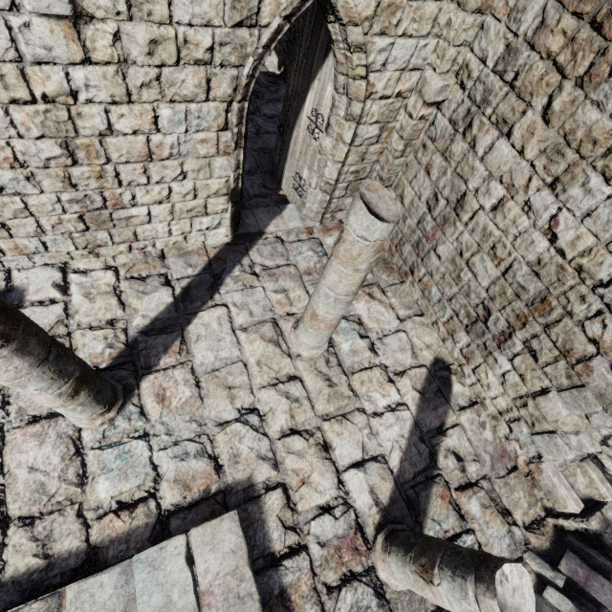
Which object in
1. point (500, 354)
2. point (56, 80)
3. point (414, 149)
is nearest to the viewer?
point (56, 80)

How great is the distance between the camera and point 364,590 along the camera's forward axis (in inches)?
161

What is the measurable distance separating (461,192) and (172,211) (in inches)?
200

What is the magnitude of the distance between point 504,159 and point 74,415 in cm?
681

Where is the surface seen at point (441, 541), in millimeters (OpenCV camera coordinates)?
(1524, 2655, 3447)

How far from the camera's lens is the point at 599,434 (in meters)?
6.09

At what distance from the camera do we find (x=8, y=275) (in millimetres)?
5258

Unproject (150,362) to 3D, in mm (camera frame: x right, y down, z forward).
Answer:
(-2547, 933, 5016)

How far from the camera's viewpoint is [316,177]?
635cm

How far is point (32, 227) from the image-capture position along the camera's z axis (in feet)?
15.8

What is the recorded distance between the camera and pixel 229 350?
5.37m

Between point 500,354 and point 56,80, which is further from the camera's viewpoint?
point 500,354

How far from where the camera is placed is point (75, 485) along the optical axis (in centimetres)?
402

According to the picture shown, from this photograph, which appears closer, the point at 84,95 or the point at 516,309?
the point at 84,95

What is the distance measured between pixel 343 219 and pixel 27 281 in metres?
6.40

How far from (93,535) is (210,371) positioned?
2434mm

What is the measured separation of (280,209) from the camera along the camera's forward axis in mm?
7242

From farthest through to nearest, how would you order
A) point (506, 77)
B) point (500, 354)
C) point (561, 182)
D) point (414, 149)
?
point (414, 149)
point (500, 354)
point (506, 77)
point (561, 182)

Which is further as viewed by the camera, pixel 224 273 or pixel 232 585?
pixel 224 273

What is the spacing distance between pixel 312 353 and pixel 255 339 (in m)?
1.05

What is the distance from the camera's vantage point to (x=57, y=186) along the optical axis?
14.6ft

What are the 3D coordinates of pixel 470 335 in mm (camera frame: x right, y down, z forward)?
(3053, 540, 5664)

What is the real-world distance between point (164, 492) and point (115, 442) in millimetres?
1017
